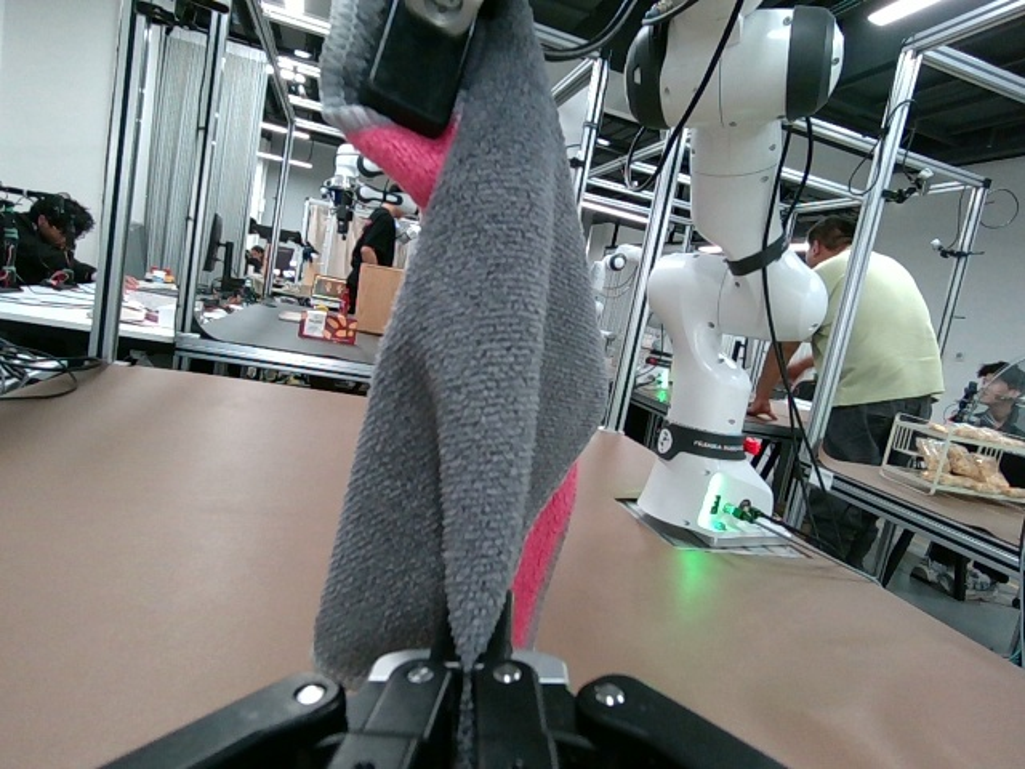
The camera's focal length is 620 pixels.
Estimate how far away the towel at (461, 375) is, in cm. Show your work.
True span ~ 14.2 cm
Edge pixels: (458, 654), (466, 68)
Span in pixels = sqrt((466 - 458)**2 + (654 - 68)**2) = 586 px
Depth = focal length * true span / span in pixels = 620 * 14.2 / 586 = 15.0 cm
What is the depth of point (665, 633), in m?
0.589
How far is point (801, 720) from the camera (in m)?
0.488
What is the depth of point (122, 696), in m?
0.374
